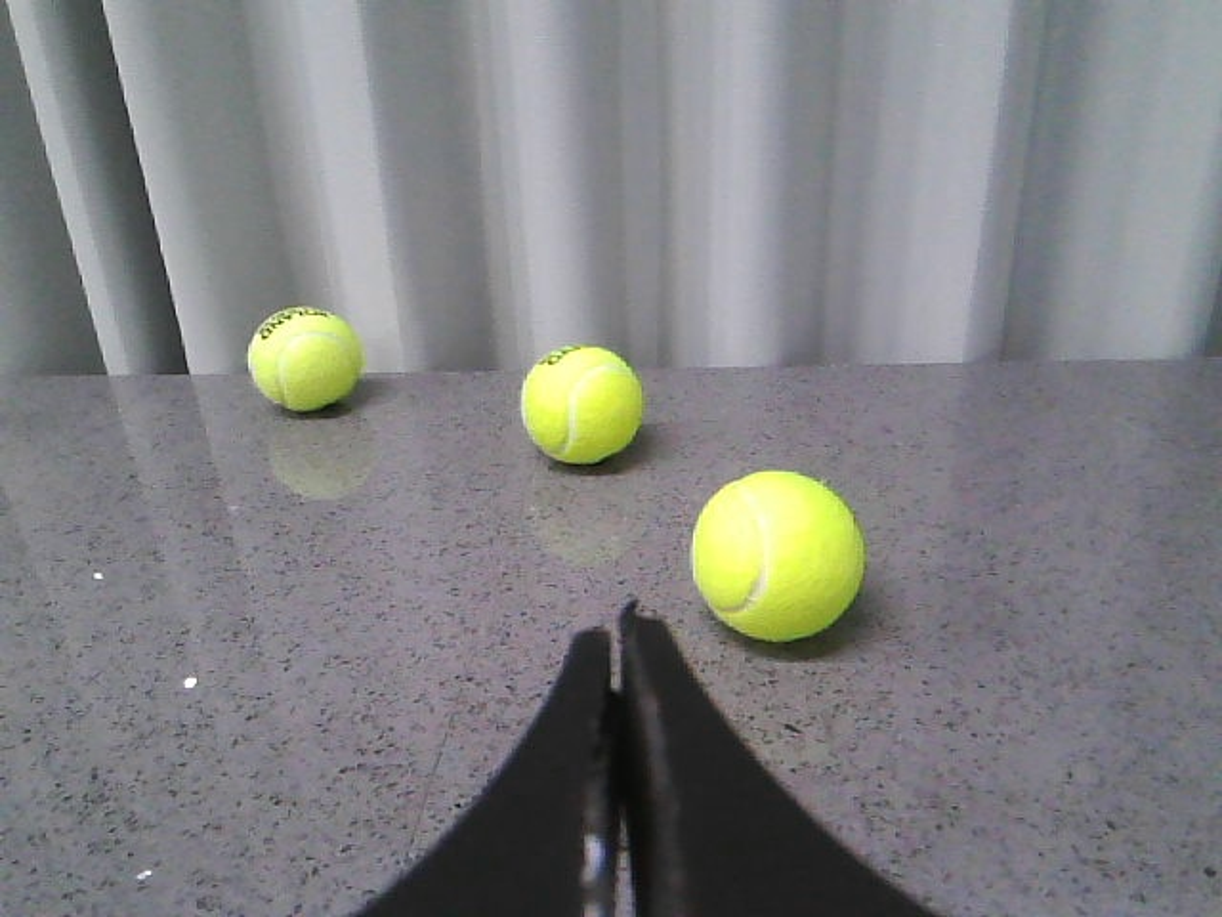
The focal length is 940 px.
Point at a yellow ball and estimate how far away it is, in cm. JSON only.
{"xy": [302, 354], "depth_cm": 58.7}
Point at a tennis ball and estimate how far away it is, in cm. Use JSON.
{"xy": [778, 545], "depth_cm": 35.1}
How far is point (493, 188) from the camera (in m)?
0.658
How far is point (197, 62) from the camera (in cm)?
61.5
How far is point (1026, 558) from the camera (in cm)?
43.1
